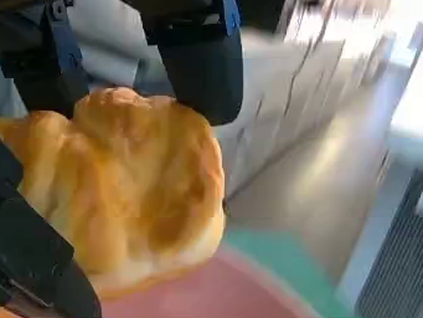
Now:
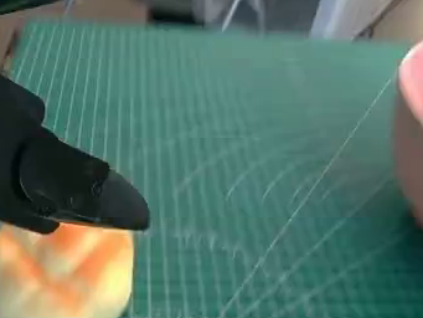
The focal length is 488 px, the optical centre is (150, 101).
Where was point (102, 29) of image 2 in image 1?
out of view
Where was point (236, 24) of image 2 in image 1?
hidden
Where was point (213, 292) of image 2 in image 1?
out of view
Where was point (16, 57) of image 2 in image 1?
out of view
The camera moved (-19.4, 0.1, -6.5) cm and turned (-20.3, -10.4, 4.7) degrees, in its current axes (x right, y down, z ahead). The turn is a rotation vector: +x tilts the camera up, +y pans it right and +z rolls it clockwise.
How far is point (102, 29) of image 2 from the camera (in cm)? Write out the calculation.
Match in image 1: out of view, so can't triangulate
Estimated depth ~ 49.0 cm
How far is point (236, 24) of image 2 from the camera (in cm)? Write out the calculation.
Match in image 1: hidden, so can't triangulate
Estimated depth ~ 105.5 cm
